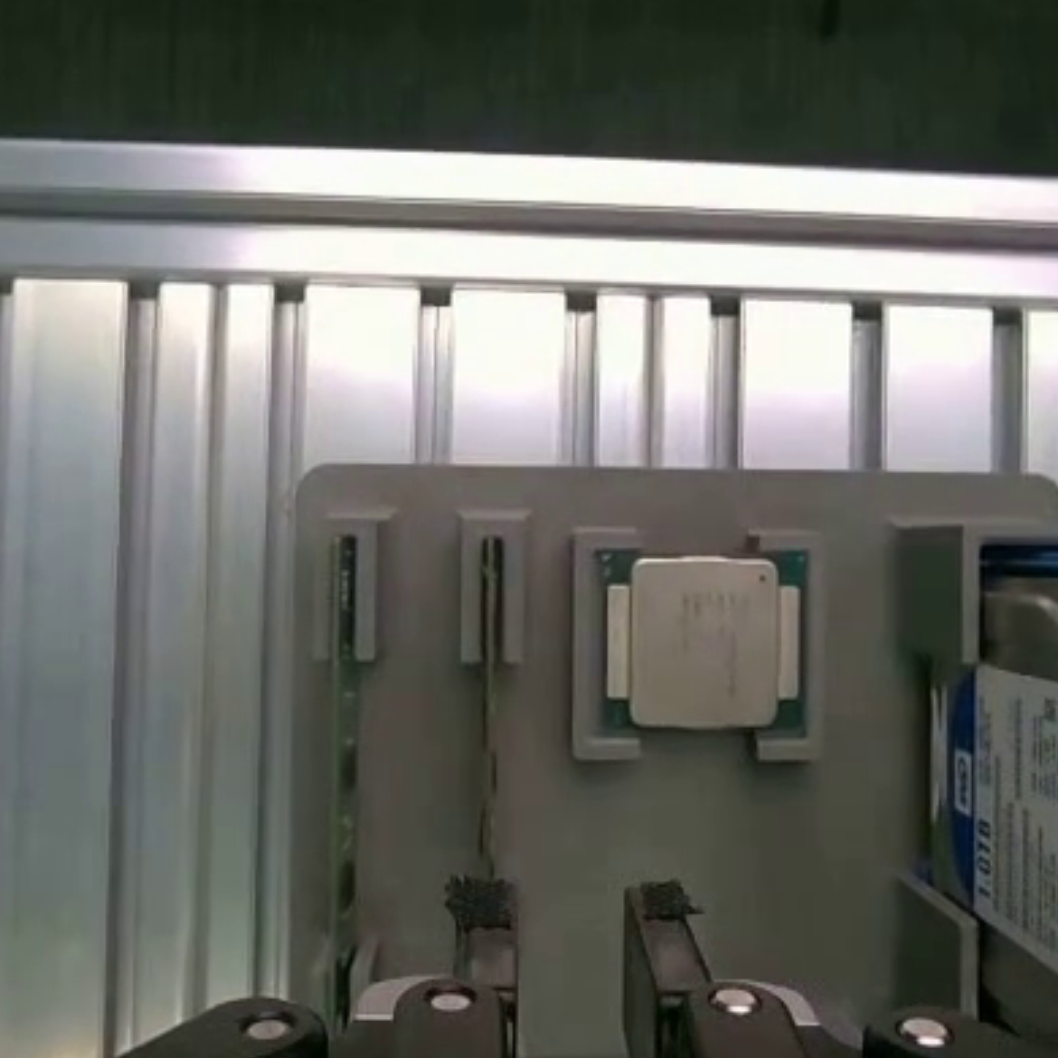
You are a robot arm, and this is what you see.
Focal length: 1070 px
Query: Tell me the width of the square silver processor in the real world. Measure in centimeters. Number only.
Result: 3.7
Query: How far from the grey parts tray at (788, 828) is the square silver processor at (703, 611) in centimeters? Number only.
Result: 6.5
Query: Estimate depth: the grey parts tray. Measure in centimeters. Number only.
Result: 28.2
